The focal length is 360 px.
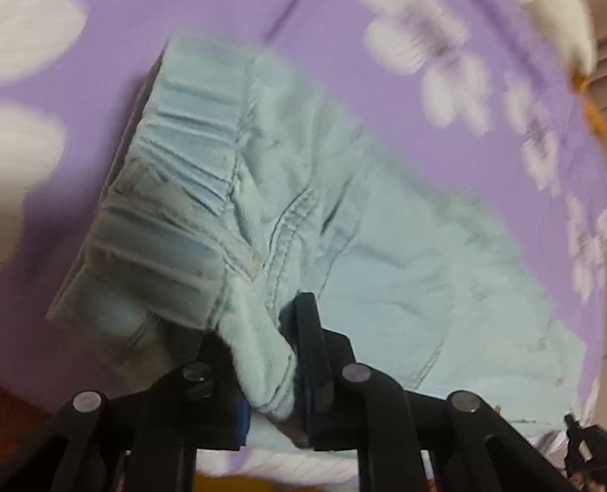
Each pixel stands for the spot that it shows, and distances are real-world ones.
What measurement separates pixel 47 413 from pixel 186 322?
83mm

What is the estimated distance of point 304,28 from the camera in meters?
0.21

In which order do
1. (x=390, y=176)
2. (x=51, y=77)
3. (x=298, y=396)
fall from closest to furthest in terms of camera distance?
(x=298, y=396), (x=51, y=77), (x=390, y=176)

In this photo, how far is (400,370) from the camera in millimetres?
192

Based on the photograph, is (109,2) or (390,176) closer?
(109,2)

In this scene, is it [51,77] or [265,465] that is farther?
[265,465]

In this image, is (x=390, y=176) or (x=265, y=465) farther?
(x=390, y=176)

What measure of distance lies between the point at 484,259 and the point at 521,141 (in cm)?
30.4

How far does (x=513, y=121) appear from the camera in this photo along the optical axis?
1.444 ft

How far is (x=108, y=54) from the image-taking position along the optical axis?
0.13 meters

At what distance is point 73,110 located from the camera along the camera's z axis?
11.9 cm

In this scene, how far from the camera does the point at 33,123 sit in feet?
0.35

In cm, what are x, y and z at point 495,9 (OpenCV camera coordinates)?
(34.5, -39.5, 45.2)

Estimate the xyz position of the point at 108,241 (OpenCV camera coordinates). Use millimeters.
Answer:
(-53, 0, 87)

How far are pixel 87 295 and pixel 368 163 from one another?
0.15m

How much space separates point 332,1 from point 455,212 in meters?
0.19

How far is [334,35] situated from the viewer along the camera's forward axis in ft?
0.74

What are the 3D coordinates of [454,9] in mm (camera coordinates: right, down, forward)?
(229, -337, 405)

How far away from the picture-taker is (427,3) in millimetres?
354

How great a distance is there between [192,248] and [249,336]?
27 mm

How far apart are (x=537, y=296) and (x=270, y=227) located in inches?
13.67

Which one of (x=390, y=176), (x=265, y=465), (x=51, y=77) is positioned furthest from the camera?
(x=390, y=176)

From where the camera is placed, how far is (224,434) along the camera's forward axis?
0.211 feet
